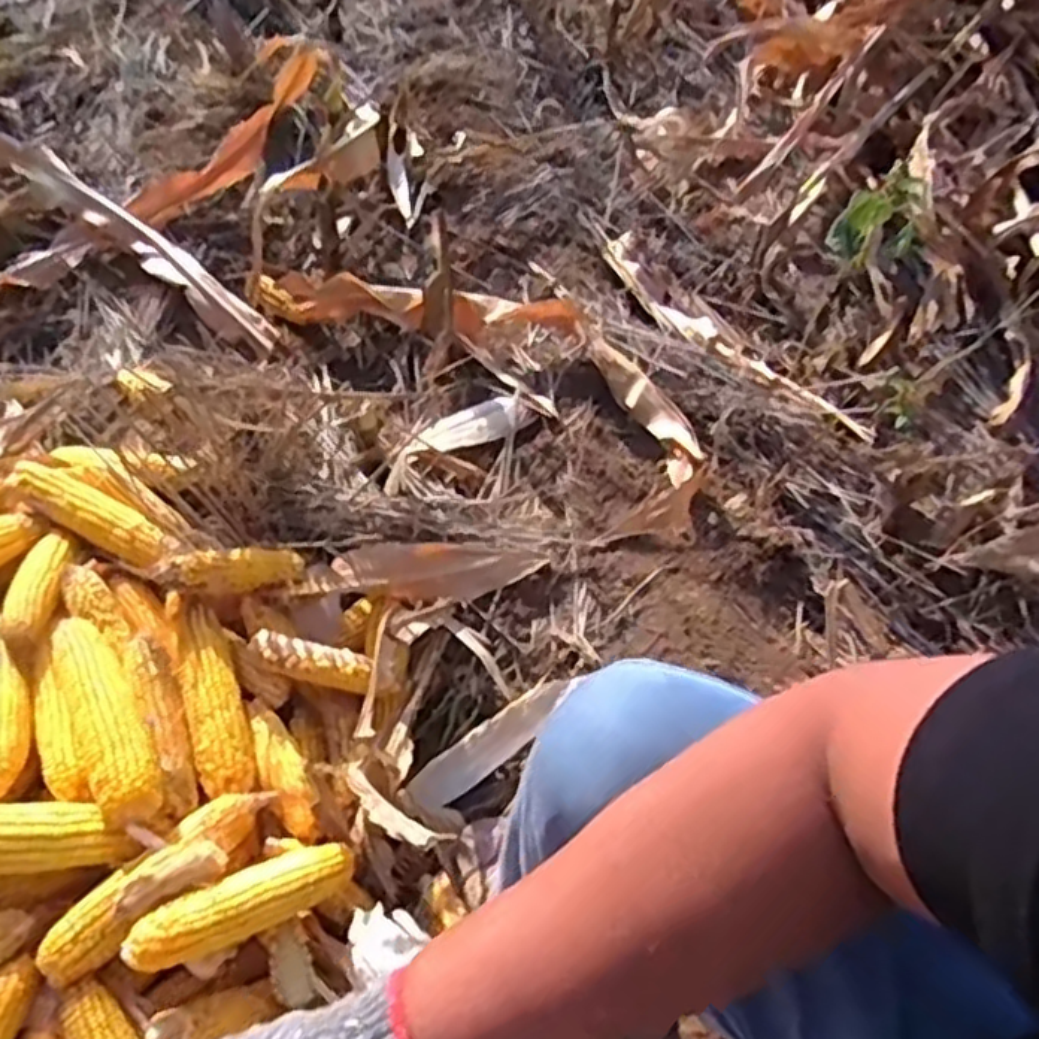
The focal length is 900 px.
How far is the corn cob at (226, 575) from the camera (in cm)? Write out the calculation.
Edges: (148, 576), (304, 568)
True size: about 16.3 cm
Size in pixels = sqrt((304 - 148)^2 + (576 - 568)^2) = 156 px
Distance from the camera = focal length * true size / size in pixels = 900 * 16.3 / 156 = 94.0 cm
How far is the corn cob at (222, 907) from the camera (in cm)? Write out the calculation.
Edges: (122, 959), (353, 857)
True size: about 20.9 cm
Size in pixels = sqrt((353 - 122)^2 + (959 - 857)^2) = 253 px
Distance from the camera = focal length * true size / size in pixels = 900 * 20.9 / 253 = 74.3 cm
